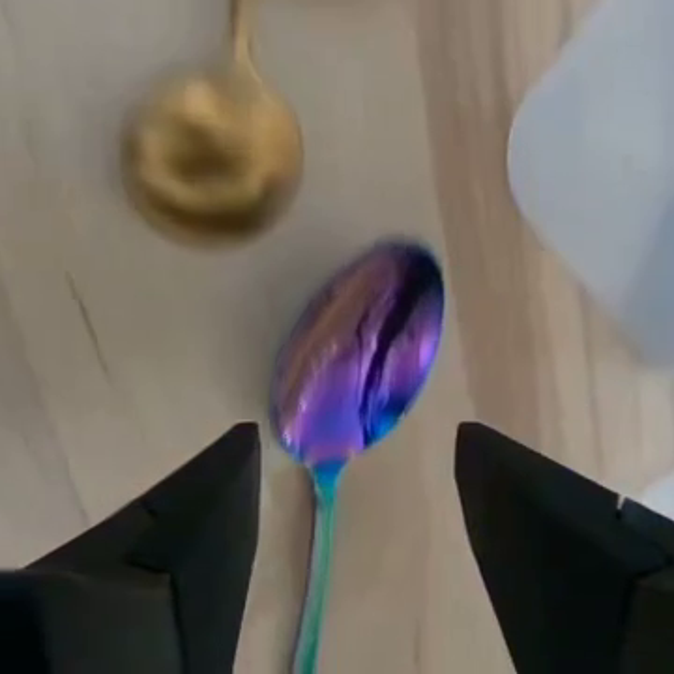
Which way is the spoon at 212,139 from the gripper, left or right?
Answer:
Left, that's it.
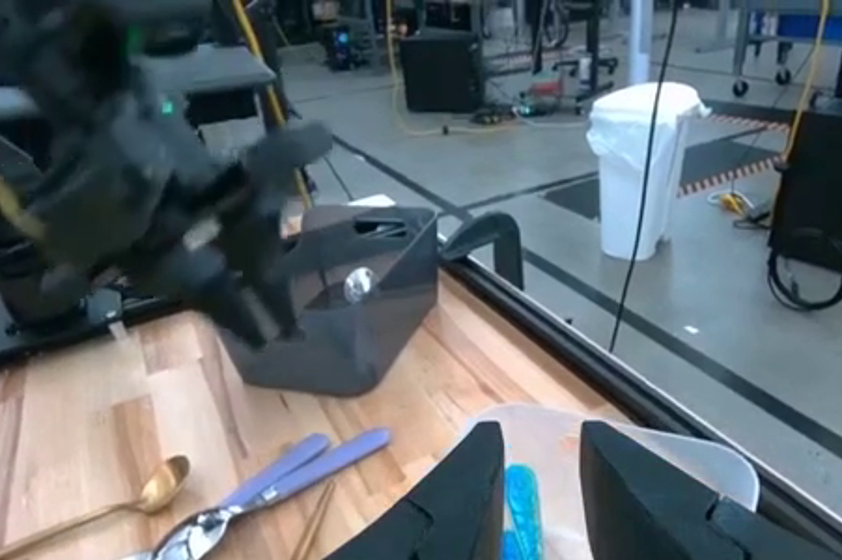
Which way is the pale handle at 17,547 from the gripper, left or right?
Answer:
Left, that's it.
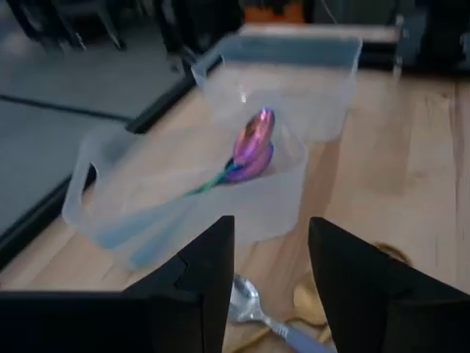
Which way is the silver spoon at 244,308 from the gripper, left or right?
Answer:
Left, that's it.
